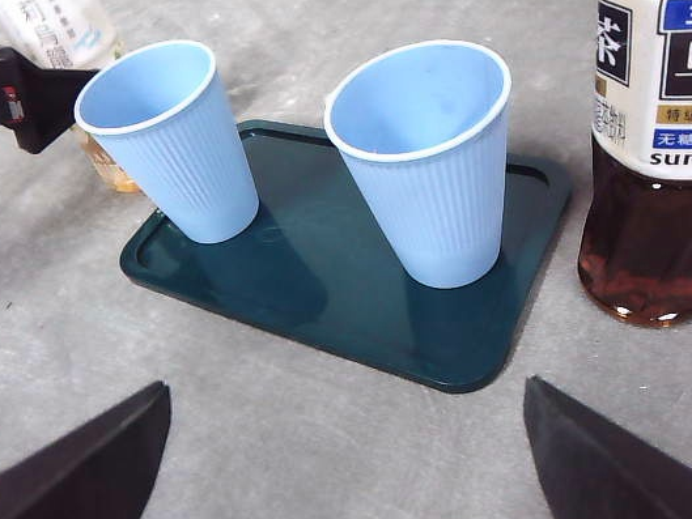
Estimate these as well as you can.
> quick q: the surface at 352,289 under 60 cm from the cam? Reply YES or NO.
YES
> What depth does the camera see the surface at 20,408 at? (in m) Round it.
0.36 m
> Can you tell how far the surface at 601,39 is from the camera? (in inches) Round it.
8 in
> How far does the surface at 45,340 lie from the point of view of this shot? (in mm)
388 mm
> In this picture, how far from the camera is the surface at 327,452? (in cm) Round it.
29 cm
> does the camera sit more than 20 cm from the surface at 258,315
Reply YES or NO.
YES
